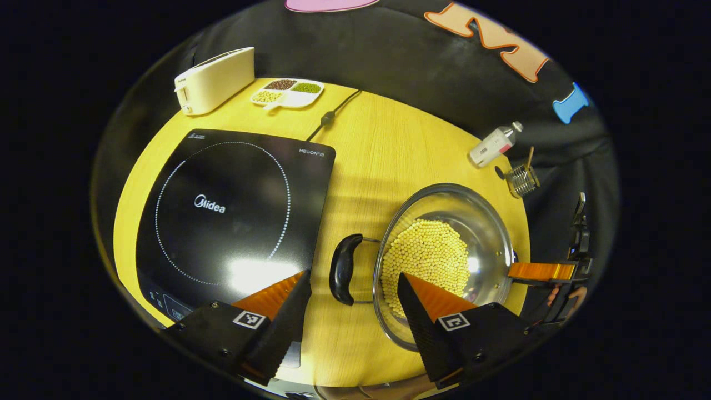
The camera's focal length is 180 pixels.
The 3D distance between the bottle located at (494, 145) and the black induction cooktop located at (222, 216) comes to 50.5 cm.
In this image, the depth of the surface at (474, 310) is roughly 6.5 cm.
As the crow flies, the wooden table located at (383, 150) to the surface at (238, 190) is 25.3 cm.
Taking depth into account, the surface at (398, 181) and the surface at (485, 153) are 25.5 cm apart.
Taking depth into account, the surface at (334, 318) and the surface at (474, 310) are 16.6 cm apart.
